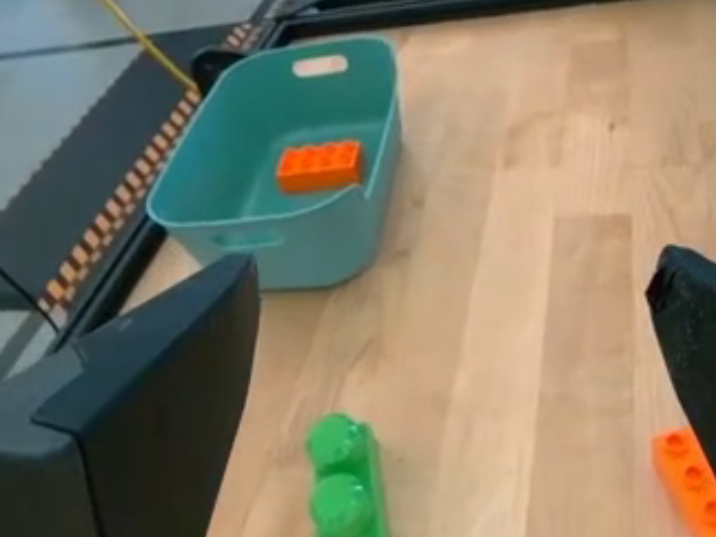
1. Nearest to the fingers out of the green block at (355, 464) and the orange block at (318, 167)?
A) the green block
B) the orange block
A
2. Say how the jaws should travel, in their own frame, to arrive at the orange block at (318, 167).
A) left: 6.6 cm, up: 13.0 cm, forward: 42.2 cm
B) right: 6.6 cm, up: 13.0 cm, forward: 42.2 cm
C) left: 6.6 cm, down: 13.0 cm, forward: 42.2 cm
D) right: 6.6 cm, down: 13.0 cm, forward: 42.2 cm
C
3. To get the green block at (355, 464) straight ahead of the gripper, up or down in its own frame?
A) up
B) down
B
